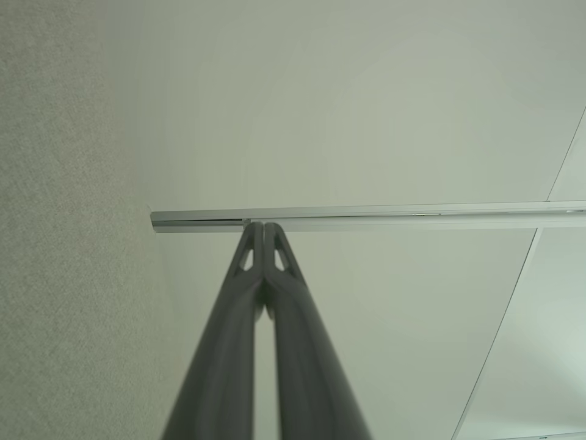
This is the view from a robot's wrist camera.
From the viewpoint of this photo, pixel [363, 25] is 46.8 centimetres away.
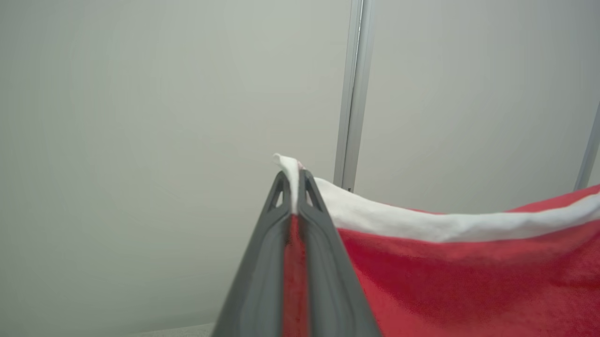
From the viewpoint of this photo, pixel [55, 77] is 32.3 centimetres away.
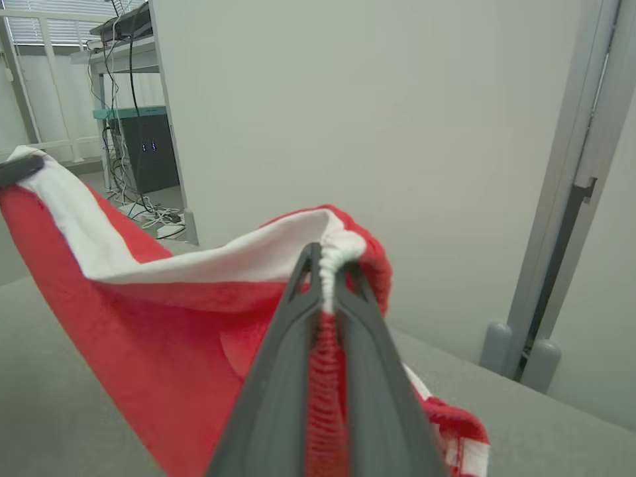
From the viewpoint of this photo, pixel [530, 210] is 45.6 centimetres away.
